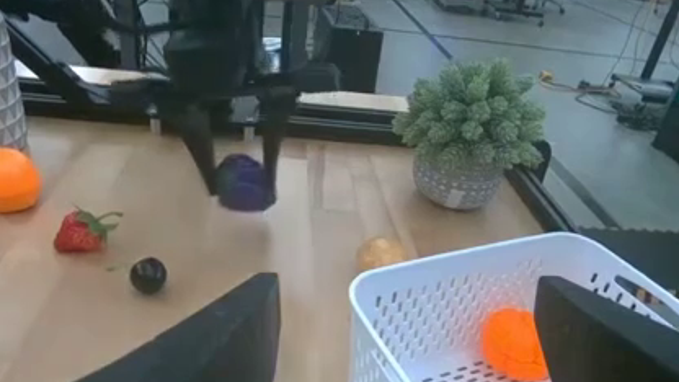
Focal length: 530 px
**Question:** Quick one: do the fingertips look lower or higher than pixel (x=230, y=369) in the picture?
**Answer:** higher

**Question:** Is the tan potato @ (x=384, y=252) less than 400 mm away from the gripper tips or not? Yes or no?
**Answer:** yes

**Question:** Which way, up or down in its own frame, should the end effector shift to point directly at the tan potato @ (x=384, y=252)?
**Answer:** down

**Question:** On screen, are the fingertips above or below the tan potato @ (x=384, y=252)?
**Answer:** below

